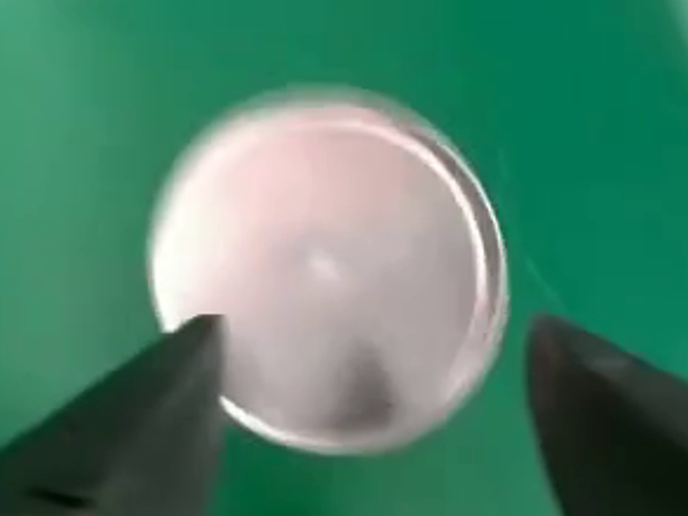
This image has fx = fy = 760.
> Distance from camera to the surface at x=156, y=200 minus distance to the surface at x=621, y=437: what is it (millimeters)? No need to be exact.
161mm
> Distance from camera to the surface at x=88, y=97 minus distance to the surface at x=639, y=500: what is it (millimeters)? No need to be exact.
164mm
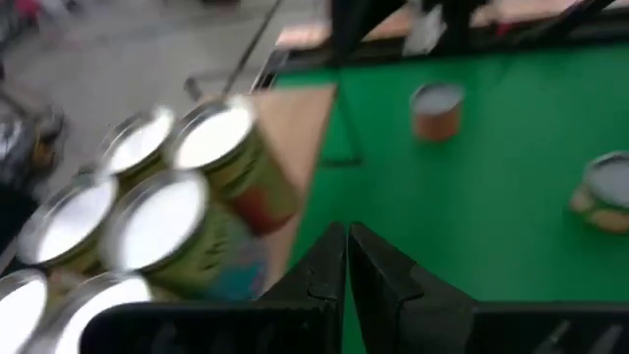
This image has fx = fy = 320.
> Distance from camera to the surface at x=550, y=146 minus distance to the surface at x=120, y=143: what is it (millimeters)? No need to be exact.
166mm
> Distance from camera to the surface at x=174, y=56 minus distance to the surface at x=543, y=157: what is it (millimeters)? No need to be exact.
2444mm
